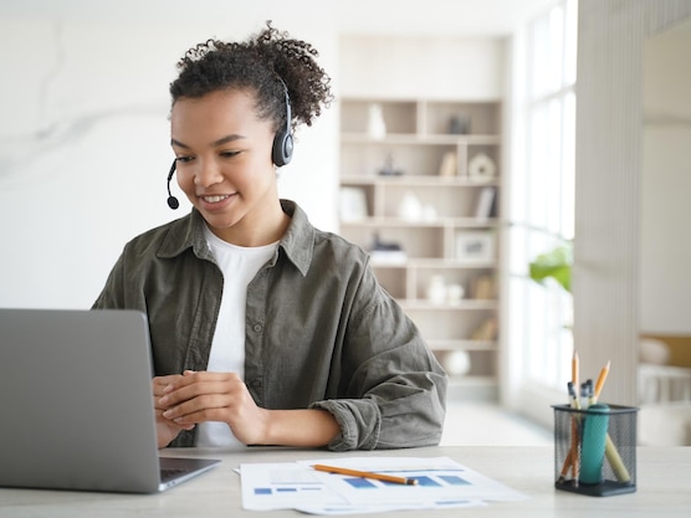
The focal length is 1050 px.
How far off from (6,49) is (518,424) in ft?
14.9

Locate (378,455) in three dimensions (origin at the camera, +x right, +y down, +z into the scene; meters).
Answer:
(0.05, 0.29, 1.57)

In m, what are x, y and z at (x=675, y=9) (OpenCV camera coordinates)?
(1.24, -0.94, 3.95)

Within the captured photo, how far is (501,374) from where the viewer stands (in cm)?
815

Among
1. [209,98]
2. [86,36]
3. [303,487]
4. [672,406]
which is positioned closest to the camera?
[303,487]

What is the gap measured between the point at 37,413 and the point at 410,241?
7196 mm

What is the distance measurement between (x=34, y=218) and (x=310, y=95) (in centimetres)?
615

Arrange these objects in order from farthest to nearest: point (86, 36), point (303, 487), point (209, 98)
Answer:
point (86, 36)
point (209, 98)
point (303, 487)

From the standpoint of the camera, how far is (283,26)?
25.3ft

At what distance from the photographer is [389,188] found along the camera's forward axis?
8347 millimetres

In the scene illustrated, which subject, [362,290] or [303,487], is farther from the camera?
[362,290]

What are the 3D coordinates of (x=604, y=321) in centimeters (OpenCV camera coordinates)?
(115, 28, 466)

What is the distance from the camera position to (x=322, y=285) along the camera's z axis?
182 centimetres

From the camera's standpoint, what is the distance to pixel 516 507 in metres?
1.24

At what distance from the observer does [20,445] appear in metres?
1.24

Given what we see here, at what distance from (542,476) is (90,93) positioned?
6822 millimetres

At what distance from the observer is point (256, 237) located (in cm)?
188

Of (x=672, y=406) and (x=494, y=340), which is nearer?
(x=672, y=406)

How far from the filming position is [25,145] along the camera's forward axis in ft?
25.2

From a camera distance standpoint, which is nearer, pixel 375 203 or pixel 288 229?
pixel 288 229

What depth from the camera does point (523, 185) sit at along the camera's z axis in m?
7.93

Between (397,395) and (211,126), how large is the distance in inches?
20.9

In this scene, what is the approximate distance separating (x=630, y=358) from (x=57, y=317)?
3514mm
